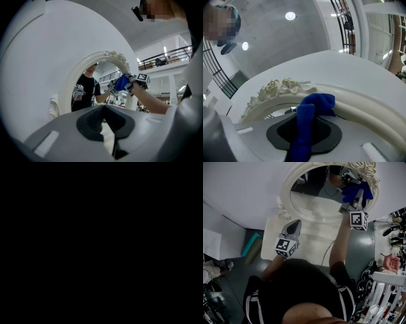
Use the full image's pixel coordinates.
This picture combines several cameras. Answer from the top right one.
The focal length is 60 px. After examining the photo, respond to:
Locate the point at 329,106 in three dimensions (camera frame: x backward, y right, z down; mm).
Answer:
(-88, 45, 44)

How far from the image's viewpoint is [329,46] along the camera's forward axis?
3.274 m

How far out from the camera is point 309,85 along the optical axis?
0.141 m

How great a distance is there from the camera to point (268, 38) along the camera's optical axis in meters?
2.377

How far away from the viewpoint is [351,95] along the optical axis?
3.26 inches

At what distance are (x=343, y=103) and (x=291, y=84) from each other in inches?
5.35

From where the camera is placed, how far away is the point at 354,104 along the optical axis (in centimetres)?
6.8

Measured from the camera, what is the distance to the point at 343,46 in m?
2.233

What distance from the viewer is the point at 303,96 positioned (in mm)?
126

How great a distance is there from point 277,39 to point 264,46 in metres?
0.806

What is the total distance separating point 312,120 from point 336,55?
0.476m

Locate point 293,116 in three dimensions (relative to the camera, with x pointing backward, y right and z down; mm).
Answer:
(-81, -18, 57)

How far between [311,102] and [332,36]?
4291mm

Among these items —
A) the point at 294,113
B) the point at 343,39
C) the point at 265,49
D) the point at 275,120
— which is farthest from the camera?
the point at 265,49

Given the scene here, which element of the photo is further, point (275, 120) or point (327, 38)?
point (327, 38)

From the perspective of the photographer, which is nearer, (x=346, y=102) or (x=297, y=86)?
(x=346, y=102)

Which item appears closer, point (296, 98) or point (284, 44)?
point (296, 98)

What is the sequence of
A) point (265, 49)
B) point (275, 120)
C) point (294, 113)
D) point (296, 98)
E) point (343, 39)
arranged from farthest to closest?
1. point (265, 49)
2. point (343, 39)
3. point (296, 98)
4. point (294, 113)
5. point (275, 120)

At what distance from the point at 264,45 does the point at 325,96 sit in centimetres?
396.8

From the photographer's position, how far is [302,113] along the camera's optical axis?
76 mm

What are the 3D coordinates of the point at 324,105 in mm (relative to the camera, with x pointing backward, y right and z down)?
(-89, 34, 42)

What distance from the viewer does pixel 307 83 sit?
5.92 inches

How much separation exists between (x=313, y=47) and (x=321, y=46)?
0.535 m
